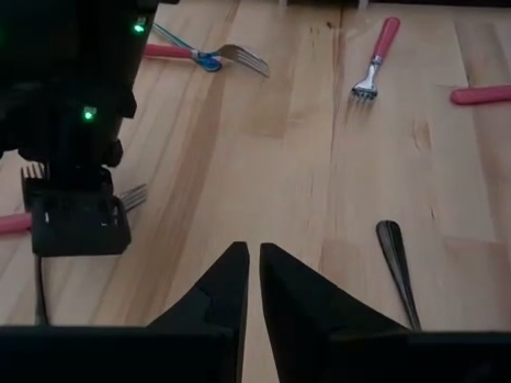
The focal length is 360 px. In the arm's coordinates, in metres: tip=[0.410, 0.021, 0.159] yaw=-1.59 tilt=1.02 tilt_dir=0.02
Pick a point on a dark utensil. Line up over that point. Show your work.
Dark utensil: pixel (389, 232)
Where the gripper would land: (259, 380)
Gap right in the image ≈ 0.112 m
Gap up in the image ≈ 0.106 m
Image right, in the arm's axes = (cos(yaw), sin(yaw)) = (cos(-1.59), sin(-1.59)) = (-0.019, -1.000)
Image up, in the arm's axes = (-sin(yaw), cos(yaw)) = (1.000, -0.019)
Move = gap right * image right + gap up * image up = 0.112 * (-0.019, -1.000) + 0.106 * (1.000, -0.019) = (0.104, -0.114) m
Goal = tip + move = (0.410, 0.021) + (0.104, -0.114) = (0.514, -0.093) m
Length of the move = sqrt(0.104^2 + (-0.114)^2) = 0.154 m
Lined up to begin with (within 0.02 m)? 0.154 >= 0.02, so no
